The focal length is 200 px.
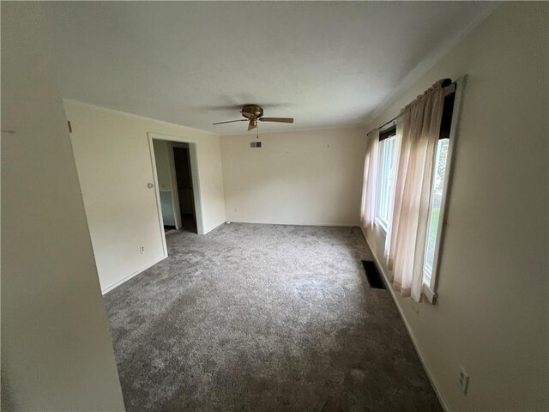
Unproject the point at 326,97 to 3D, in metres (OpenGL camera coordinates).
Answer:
(0.57, 1.20, -2.26)

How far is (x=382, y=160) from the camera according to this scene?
3.32 metres

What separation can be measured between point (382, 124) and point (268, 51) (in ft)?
7.73

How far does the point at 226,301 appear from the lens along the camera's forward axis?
2273mm

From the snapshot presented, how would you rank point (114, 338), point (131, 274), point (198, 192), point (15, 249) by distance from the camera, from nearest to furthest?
1. point (15, 249)
2. point (114, 338)
3. point (131, 274)
4. point (198, 192)

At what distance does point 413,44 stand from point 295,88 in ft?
3.16

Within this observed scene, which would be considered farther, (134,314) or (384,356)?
(134,314)

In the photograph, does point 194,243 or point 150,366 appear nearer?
point 150,366

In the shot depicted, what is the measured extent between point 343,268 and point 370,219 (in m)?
1.11

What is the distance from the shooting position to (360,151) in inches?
171

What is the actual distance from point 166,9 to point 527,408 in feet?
7.15

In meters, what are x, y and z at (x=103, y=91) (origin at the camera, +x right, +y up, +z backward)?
(-1.58, 1.06, -1.89)

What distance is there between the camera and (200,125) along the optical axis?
3645mm

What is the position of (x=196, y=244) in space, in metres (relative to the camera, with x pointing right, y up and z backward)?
(-1.50, -0.74, -3.94)

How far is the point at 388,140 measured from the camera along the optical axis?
10.2 ft

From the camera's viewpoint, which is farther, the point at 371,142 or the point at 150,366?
the point at 371,142

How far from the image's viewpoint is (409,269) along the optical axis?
1.58m

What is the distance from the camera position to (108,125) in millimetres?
2482

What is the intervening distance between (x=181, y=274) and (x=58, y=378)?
2.45 meters

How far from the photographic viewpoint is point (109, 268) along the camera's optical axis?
254cm

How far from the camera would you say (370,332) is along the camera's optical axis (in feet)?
5.96

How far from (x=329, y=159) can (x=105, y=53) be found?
3953mm

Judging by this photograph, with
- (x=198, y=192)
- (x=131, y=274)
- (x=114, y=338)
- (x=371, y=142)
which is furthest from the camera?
(x=198, y=192)
